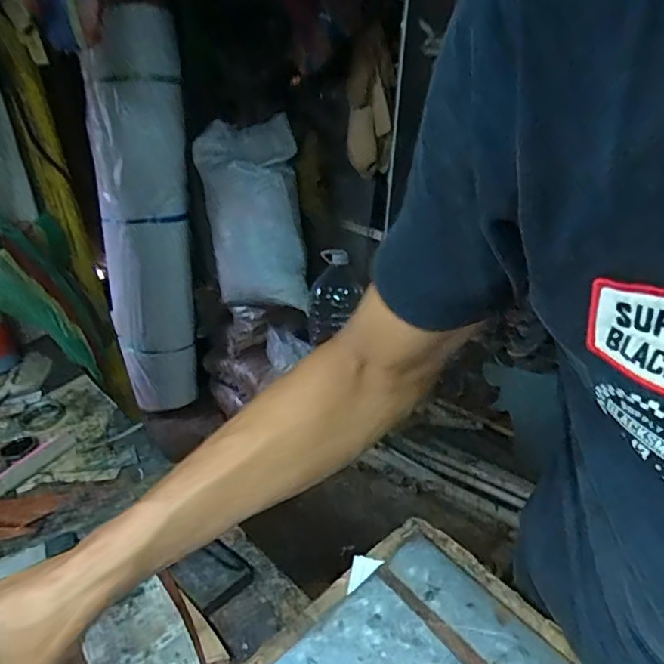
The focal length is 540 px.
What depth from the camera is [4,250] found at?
2.504 feet

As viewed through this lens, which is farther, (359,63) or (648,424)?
(359,63)

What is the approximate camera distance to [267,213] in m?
1.83

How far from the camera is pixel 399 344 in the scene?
0.34m

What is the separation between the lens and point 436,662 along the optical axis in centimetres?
37.8

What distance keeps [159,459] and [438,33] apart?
1.34 m

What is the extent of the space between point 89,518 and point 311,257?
131.8 centimetres

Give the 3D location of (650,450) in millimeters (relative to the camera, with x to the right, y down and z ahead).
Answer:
(144, 53, 242)

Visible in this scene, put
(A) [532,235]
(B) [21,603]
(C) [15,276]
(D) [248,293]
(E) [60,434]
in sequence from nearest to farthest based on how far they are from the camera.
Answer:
(A) [532,235]
(B) [21,603]
(E) [60,434]
(C) [15,276]
(D) [248,293]

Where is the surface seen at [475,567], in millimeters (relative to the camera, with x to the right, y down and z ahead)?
(118, 194, 441)

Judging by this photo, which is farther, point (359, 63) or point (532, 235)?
point (359, 63)

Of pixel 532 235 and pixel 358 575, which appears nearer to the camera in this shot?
pixel 532 235

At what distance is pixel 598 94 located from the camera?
0.19m

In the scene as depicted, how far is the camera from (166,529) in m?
0.34

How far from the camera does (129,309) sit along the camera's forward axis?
191.1 centimetres

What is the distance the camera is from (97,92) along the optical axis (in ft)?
5.27

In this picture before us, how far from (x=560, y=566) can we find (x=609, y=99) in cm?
30.6

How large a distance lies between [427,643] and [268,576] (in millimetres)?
162

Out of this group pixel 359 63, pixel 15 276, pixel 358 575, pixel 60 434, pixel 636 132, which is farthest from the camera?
pixel 359 63

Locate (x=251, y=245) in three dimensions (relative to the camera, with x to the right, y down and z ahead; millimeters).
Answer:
(-251, -270, 1699)

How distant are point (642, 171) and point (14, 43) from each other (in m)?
1.00

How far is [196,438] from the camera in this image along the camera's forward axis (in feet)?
6.23

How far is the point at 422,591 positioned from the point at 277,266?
1.39 meters
